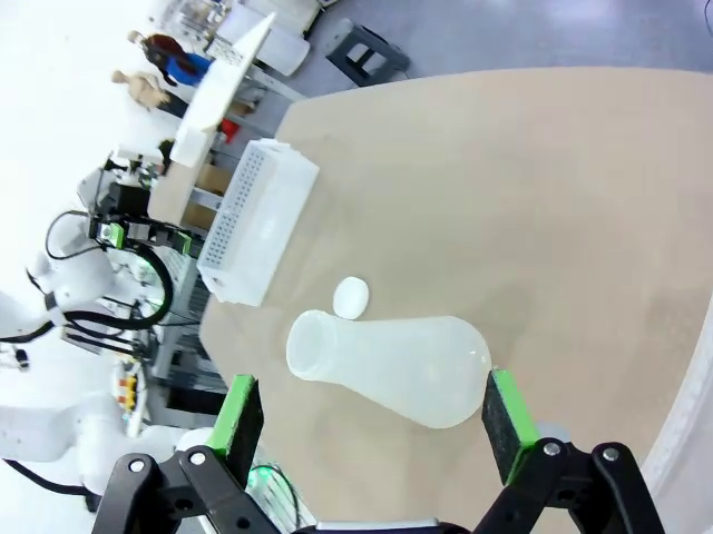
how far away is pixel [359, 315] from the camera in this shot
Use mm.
486 millimeters.
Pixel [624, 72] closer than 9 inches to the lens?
No
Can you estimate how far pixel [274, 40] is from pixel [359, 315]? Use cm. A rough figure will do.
My estimate is 324 centimeters.
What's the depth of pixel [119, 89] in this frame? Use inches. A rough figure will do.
Around 118 inches.
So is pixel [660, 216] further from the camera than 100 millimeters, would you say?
Yes
